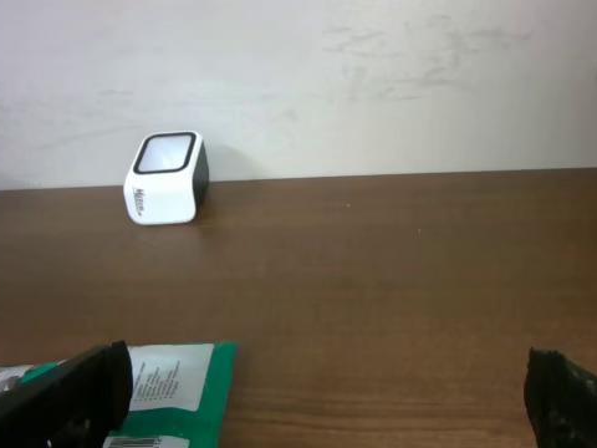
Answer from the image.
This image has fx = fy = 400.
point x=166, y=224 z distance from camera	54.2cm
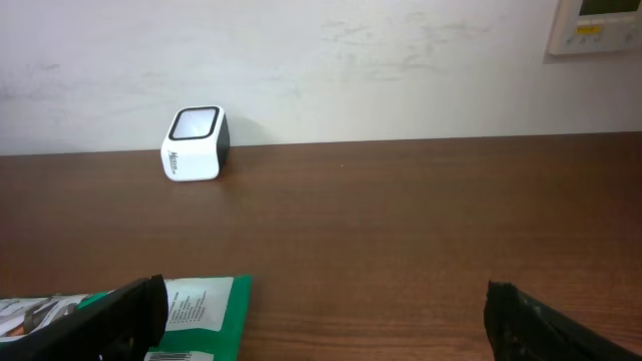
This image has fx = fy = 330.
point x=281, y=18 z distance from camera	52.8cm
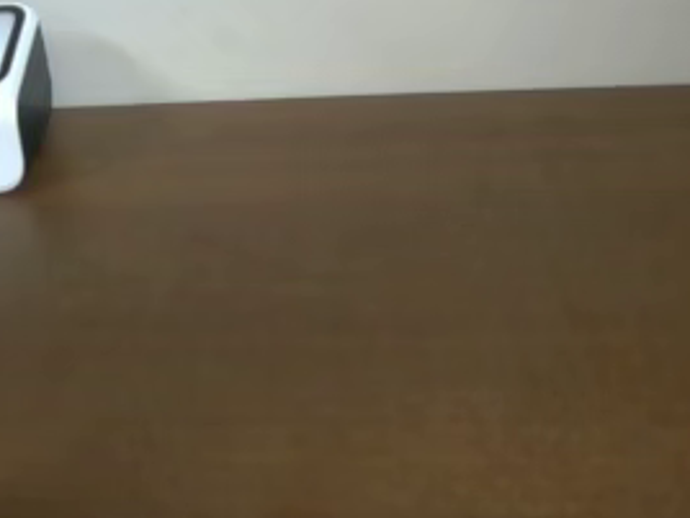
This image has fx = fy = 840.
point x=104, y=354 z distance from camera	38.5cm
